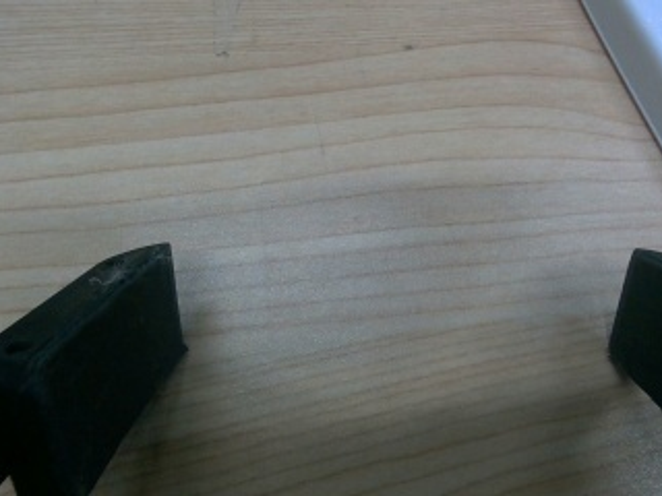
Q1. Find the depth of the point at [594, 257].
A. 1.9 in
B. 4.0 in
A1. B. 4.0 in

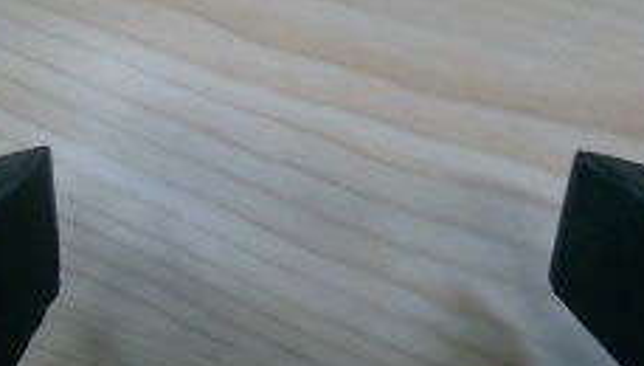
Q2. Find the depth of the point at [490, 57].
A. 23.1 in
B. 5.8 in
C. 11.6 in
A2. B. 5.8 in

